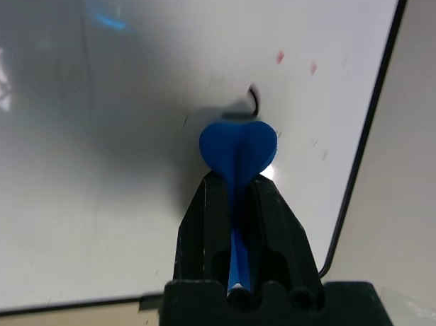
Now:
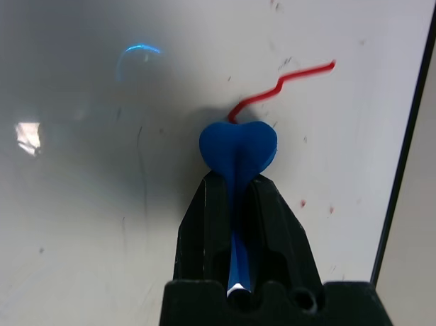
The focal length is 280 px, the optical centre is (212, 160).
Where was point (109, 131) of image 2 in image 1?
out of view
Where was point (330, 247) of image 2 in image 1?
[313, 134]
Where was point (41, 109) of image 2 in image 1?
out of view
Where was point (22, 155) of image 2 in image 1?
out of view
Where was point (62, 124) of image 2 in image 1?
out of view
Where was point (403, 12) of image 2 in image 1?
out of view
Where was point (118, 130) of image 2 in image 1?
out of view
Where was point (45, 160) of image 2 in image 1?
out of view
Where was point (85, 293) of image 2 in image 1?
[41, 180]
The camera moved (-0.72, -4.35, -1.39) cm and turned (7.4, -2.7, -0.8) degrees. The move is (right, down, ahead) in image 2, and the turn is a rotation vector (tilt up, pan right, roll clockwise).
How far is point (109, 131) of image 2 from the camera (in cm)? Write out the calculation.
In image 1: out of view, so can't triangulate
Depth by eye ~ 12.6 cm
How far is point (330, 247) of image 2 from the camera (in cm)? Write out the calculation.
In image 1: (313, 134)
Lens distortion: small
Corrected for the turn = (313, 134) rotated by (-7.4, 2.7, 0.8) degrees = (328, 172)
Shift in y = 172 - 247 = -75 px
Pixels from centre = 172 - 160 = 12 px
Depth = (focal length * move down - pixels from centre * move ahead) / shift = (280 * (-4.35) - 12 * (-1.39)) / (-75) = (-1218 - (-16.68)) / (-75) = -1201.32 / (-75) = 16.0 cm
